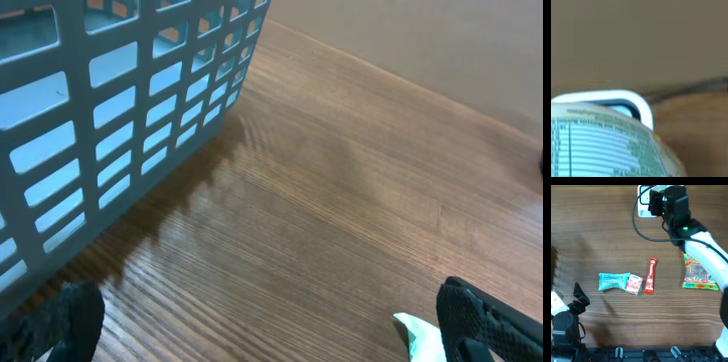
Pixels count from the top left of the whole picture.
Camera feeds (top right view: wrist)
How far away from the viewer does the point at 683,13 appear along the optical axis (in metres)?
0.326

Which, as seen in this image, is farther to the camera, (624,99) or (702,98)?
(702,98)

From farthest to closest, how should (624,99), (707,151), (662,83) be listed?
(662,83), (707,151), (624,99)

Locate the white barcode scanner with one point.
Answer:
(604,101)

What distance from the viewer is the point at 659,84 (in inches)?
15.57

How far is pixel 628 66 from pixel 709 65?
74mm

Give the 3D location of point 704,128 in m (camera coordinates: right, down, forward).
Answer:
(0.059, 0.038, 0.382)

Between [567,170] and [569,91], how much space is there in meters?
0.334

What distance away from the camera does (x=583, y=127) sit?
0.286 ft

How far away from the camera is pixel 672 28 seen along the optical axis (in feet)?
1.105

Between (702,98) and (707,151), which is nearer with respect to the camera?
(707,151)

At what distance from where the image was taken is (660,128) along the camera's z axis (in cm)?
38.6

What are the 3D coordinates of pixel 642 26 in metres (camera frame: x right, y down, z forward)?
(0.001, -0.052, 0.336)

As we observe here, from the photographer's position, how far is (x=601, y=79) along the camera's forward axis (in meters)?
0.387

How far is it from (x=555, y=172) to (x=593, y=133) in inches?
0.64

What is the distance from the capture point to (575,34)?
0.340 m

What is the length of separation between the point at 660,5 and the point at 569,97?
0.342 feet

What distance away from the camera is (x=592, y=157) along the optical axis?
0.078m
